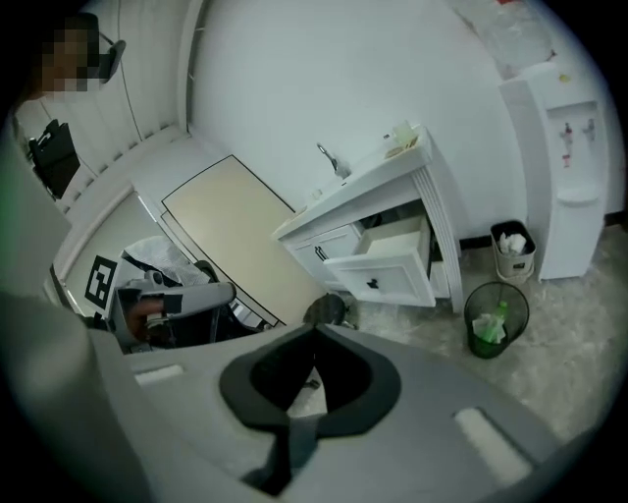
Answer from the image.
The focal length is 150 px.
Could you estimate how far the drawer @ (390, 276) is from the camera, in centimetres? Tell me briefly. The camera sees the drawer @ (390, 276) at a depth of 35.1 centimetres.
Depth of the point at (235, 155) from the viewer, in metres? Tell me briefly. Relative to the camera, the point at (235, 155) sits at a depth of 1.379 metres.
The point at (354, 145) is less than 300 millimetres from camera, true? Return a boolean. False
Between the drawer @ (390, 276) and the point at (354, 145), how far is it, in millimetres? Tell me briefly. The estimated distance from the drawer @ (390, 276) to the point at (354, 145) is 776 millimetres.
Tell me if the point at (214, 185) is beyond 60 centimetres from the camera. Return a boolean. True
